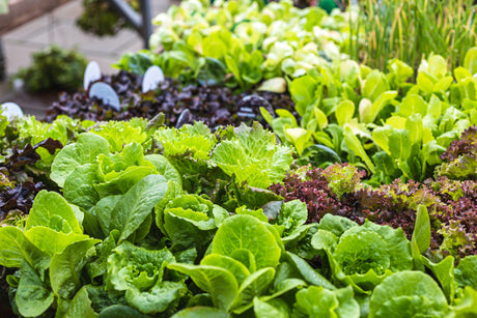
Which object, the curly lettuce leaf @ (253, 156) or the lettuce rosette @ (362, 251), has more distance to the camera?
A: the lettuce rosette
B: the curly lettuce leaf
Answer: B
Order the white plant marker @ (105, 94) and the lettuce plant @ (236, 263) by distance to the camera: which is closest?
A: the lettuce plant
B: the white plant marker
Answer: A
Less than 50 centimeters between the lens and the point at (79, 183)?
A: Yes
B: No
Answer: B
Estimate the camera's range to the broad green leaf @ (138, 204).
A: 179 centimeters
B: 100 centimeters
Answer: B
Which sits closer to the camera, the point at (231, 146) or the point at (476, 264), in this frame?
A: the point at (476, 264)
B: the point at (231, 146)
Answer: A
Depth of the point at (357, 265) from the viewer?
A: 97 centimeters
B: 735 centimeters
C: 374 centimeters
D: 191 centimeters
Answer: A
